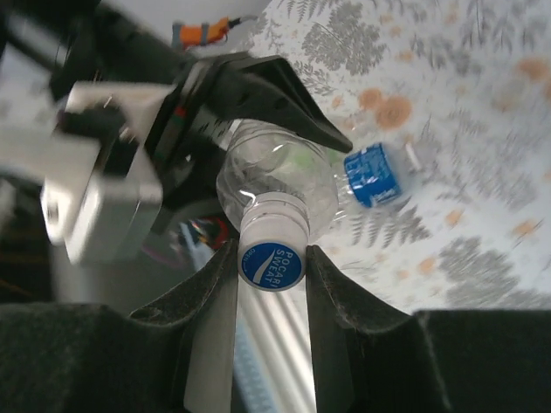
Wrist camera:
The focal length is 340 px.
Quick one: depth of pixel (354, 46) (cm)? 49.1
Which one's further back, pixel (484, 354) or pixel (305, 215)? pixel (305, 215)
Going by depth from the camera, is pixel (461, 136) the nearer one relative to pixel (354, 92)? Yes.
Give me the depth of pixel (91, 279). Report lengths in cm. 77.6
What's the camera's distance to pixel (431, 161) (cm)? 38.8
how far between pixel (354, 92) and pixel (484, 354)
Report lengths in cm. 48.1
